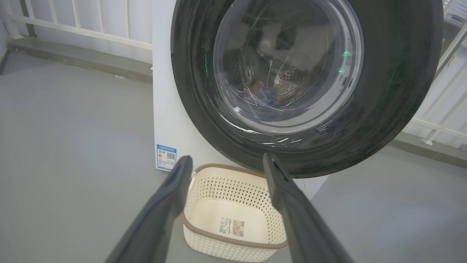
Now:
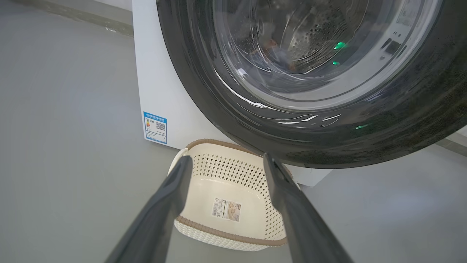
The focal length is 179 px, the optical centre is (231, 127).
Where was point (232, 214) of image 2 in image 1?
[237, 231]
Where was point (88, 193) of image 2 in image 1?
[109, 218]
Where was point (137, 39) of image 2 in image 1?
[155, 88]
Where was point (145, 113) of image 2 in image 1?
[158, 145]
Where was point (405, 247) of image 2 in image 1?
[402, 252]
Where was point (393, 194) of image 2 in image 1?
[386, 204]
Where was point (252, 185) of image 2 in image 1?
[253, 203]
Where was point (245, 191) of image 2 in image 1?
[248, 209]
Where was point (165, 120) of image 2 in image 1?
[175, 150]
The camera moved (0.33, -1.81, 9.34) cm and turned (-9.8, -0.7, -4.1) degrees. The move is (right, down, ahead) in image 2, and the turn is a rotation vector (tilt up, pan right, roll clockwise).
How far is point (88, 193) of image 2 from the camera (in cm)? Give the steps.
Same point in image 1: (109, 218)
Lens distortion: small
Without the rotation = (109, 218) rotated by (9.8, 0.7, 4.1) degrees = (115, 174)
Shift in x = 115 - 88 = 27 px
Pixels from centre = 115 - 231 = -116 px
Depth = (focal length · move right - pixels from centre · move ahead) / shift = (179 · 0.33 - (-116) · 9.34) / 27 = (59.07 - (-1083.44)) / 27 = 1142.51 / 27 = 42.3 cm
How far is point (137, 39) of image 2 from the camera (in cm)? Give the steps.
Same point in image 1: (155, 88)
Lens distortion: small
Without the rotation = (155, 88) rotated by (9.8, 0.7, 4.1) degrees = (158, 49)
Shift in x = 158 - 137 = 21 px
Pixels from centre = 158 - 231 = -73 px
Depth = (focal length · move right - pixels from centre · move ahead) / shift = (179 · 0.33 - (-73) · 9.34) / 21 = (59.07 - (-681.82)) / 21 = 740.89 / 21 = 35.3 cm
